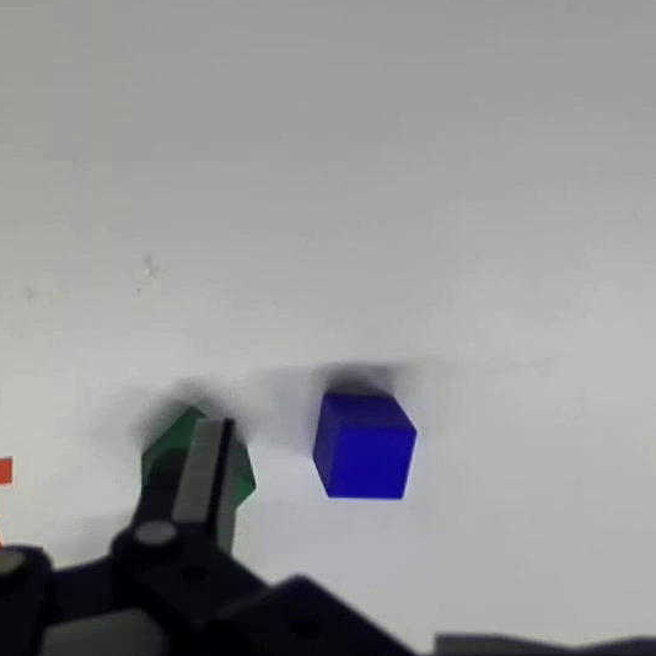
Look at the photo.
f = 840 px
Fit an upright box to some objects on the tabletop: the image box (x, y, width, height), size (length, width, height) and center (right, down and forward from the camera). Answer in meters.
blue cube: [313, 393, 103, 107]; [0.053, 0.052, 0.051]; [0.019, 0.072, 0.532] m

